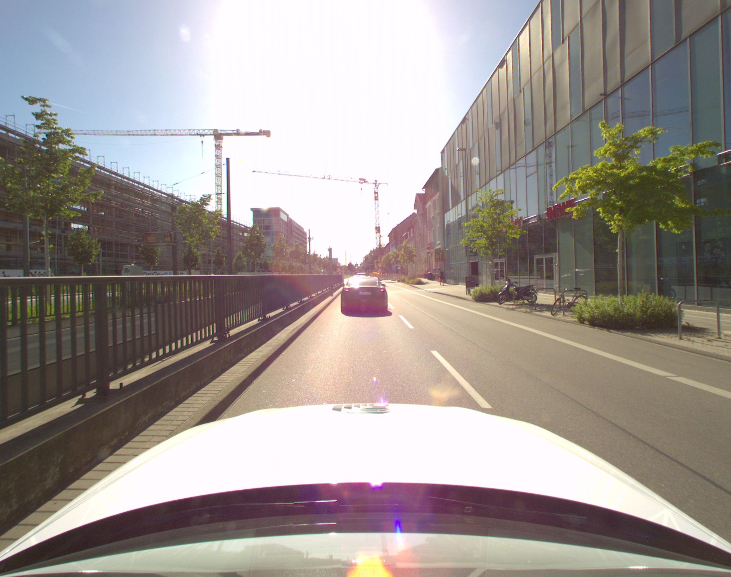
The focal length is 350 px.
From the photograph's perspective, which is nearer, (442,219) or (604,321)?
(604,321)

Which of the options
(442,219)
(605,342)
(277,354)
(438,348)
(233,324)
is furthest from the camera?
(442,219)

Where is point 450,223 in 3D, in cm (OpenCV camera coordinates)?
(1049, -805, 4322)

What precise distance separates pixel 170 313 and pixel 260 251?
88.1 ft

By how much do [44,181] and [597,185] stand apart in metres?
16.3

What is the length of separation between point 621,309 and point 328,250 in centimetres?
2002

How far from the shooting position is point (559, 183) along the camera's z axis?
11600mm

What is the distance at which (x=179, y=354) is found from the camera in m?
4.33

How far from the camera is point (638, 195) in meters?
9.00

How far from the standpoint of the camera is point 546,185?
68.5 feet

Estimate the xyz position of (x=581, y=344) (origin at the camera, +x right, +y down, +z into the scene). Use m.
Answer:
(4.58, 1.18, 7.60)

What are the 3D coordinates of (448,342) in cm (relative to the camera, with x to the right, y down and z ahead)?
(181, 116, 772)

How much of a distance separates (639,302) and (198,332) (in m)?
10.6

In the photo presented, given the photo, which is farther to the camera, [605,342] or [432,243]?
[432,243]

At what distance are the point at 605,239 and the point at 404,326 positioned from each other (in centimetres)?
1670

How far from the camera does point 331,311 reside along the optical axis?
1416 centimetres

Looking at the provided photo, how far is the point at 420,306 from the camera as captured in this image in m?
16.6

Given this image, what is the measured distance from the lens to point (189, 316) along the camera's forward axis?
4.40 meters

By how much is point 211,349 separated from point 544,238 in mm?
21349

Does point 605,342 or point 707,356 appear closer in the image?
point 707,356

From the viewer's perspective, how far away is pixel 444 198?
4600 cm

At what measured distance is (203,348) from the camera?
15.7 feet

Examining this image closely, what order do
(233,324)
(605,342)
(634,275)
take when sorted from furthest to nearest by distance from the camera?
1. (634,275)
2. (605,342)
3. (233,324)
